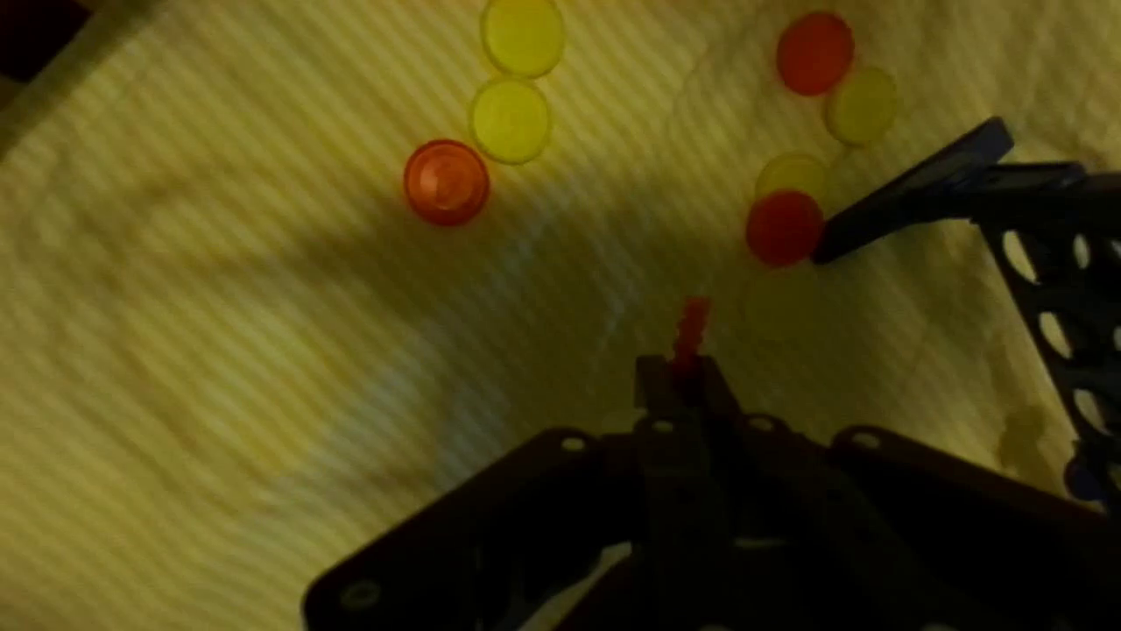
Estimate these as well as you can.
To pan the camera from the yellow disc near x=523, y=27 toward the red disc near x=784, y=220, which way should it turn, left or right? right
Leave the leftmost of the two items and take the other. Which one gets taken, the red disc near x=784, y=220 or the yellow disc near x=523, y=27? the red disc
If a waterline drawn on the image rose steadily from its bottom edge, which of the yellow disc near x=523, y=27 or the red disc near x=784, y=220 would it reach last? the yellow disc
